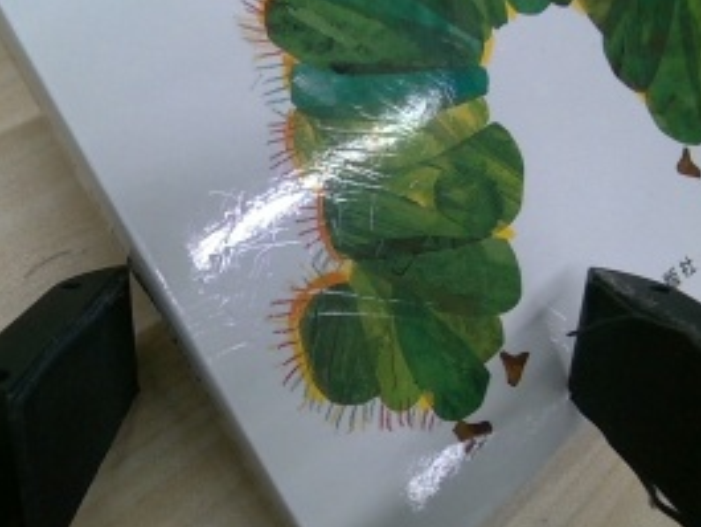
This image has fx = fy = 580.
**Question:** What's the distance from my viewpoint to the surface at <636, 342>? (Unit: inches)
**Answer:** Somewhere near 3.3 inches.

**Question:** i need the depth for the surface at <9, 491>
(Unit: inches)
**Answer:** About 2.2 inches from the camera.

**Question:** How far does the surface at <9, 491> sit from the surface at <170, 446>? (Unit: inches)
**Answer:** ~1.7 inches

